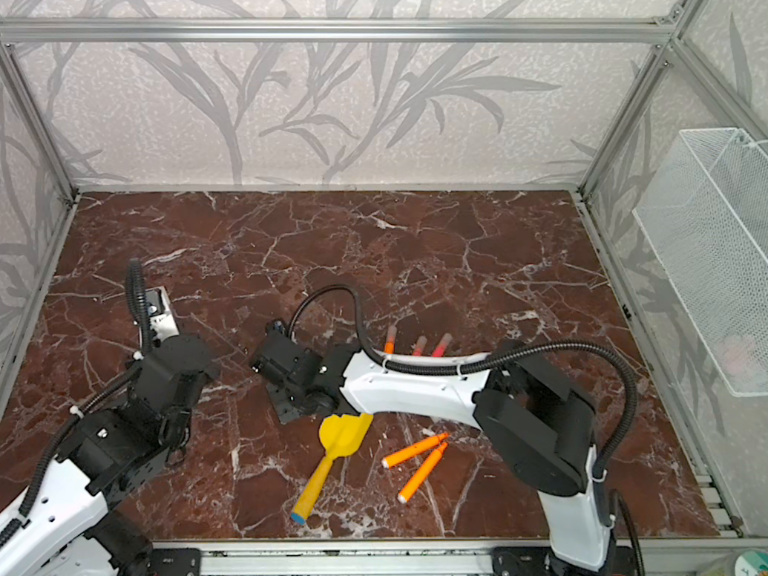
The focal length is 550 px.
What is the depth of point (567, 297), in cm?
105.8
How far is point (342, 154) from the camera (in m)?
1.216
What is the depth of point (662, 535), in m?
0.793
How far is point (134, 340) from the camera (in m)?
0.995
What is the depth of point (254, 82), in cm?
107.2
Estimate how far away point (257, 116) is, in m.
1.140
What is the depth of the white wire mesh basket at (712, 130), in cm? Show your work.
Edges: (679, 128), (744, 131)
Real span ≈ 9.3 cm
Span in pixels = √((744 - 679)² + (131 - 128)²) = 65 px
Distance from the camera = focal length · real span / span in pixels = 550 · 9.3 / 65 = 78.7 cm
